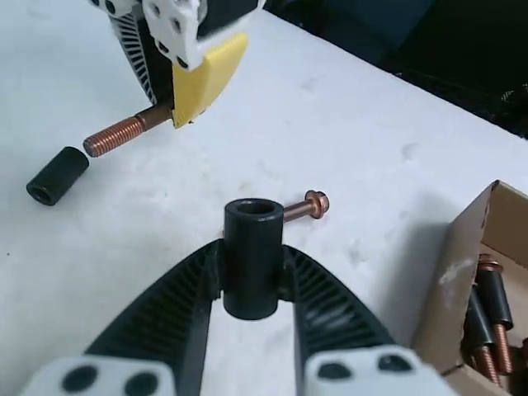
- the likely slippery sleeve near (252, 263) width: 2 cm.
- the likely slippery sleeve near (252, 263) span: 4 cm.
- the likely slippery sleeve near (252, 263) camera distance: 13 cm.
